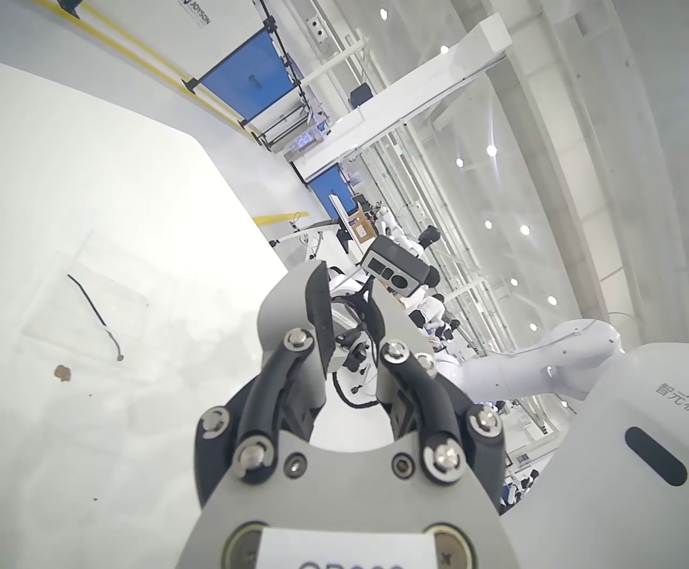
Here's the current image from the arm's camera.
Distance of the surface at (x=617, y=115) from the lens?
approximately 236 centimeters
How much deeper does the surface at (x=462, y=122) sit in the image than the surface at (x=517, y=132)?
approximately 86 centimeters
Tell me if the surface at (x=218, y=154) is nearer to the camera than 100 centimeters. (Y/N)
N
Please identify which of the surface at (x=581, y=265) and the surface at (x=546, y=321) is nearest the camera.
the surface at (x=581, y=265)
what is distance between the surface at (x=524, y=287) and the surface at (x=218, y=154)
approximately 600 centimeters
